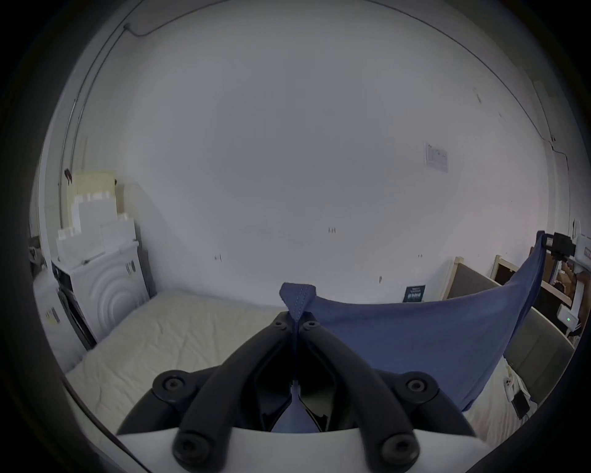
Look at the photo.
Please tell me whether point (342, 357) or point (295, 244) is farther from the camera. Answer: Of the two, point (342, 357) and point (295, 244), the farther is point (295, 244).
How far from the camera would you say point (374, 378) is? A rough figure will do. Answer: Point (374, 378) sits 5 cm from the camera.
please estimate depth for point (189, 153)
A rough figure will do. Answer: From where the picture was taken, point (189, 153) is about 83 cm away.
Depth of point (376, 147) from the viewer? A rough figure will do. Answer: The estimated depth of point (376, 147) from the camera is 80 cm.
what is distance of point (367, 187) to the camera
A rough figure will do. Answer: Measured from the camera, point (367, 187) is 86 cm away.
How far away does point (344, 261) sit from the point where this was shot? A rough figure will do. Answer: The distance from the camera to point (344, 261) is 95 cm.
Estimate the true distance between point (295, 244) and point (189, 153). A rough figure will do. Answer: Point (295, 244) and point (189, 153) sit about 83 cm from each other.
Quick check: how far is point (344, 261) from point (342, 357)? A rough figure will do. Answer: Measured point to point, point (344, 261) and point (342, 357) are 93 cm apart.
